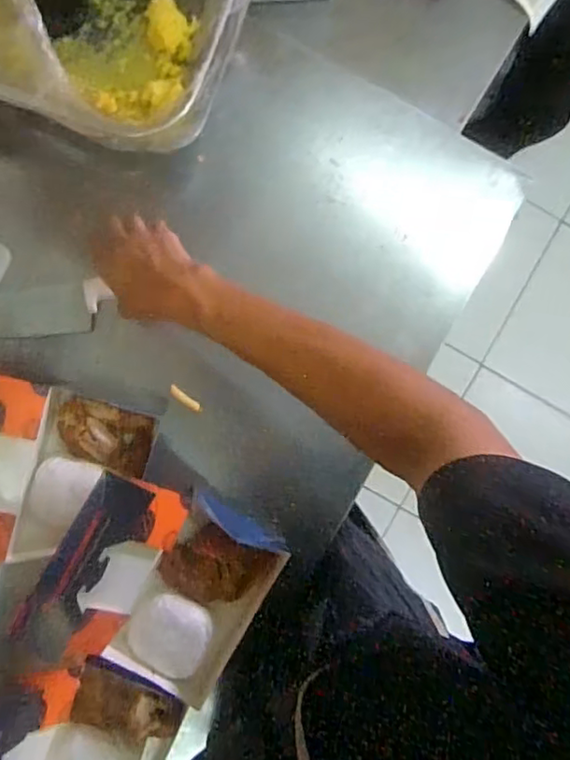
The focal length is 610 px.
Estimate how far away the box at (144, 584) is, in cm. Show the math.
Opposite edges: (32, 589), (269, 589)
Real size ≈ 22.5 cm
Size in pixels = 269 - 32 = 237 px
Distance from the camera = focal length * real size / size in pixels = 610 * 22.5 / 237 = 57.9 cm
